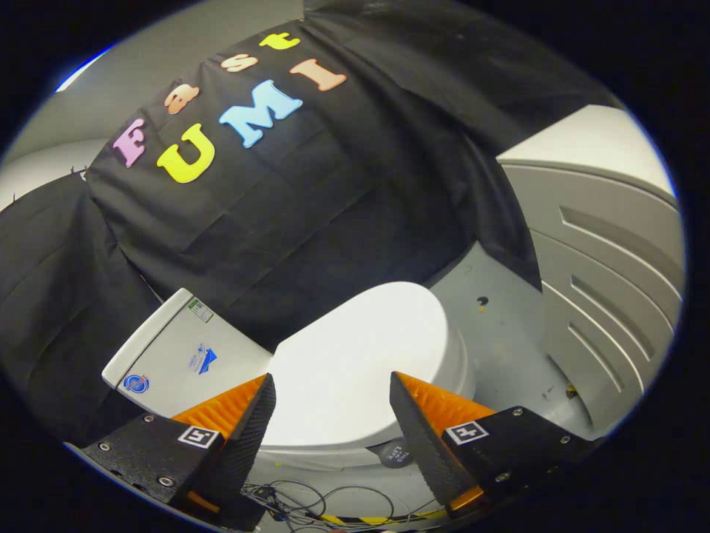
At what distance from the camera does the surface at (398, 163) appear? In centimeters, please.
~98.5 centimeters
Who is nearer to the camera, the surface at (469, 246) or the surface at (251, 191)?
The surface at (251, 191)
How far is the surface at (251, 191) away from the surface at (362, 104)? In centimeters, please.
~70.0 centimeters
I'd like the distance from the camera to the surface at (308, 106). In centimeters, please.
~89.8 centimeters
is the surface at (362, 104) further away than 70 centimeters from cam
Yep
